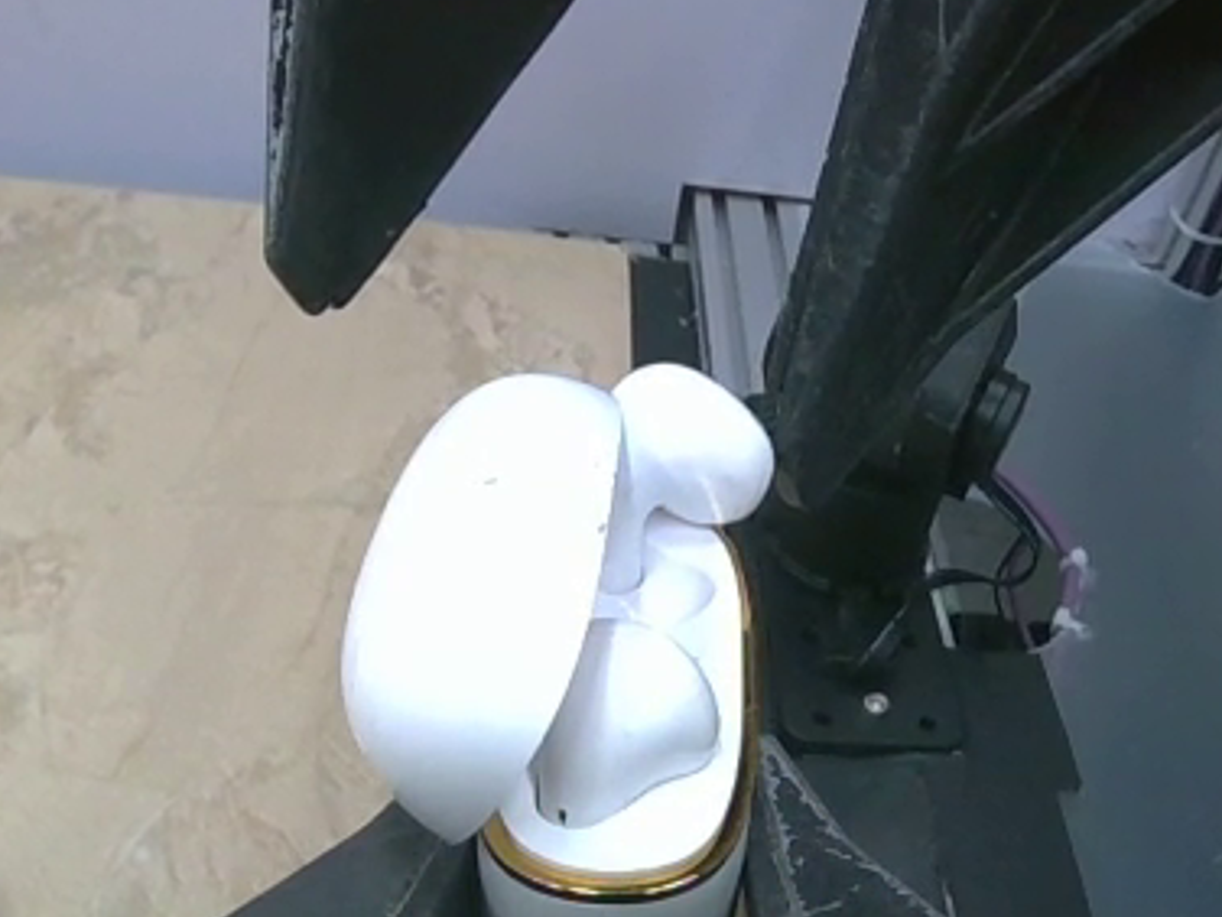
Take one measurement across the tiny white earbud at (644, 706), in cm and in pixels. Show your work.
Actual size ~ 1.5 cm
Edge pixels: (597, 821), (672, 641)
Apparent size = sqrt((672 - 597)**2 + (821 - 641)**2) = 195 px
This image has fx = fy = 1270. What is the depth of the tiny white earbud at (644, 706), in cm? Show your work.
Distance from the camera = focal length * actual size / apparent size = 1270 * 1.5 / 195 = 9.8 cm
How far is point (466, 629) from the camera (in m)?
0.09
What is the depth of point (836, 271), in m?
0.12
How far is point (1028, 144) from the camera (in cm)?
14.3
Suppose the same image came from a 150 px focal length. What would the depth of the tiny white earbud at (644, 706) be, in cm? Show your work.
Distance from the camera = focal length * actual size / apparent size = 150 * 1.5 / 195 = 1.2 cm
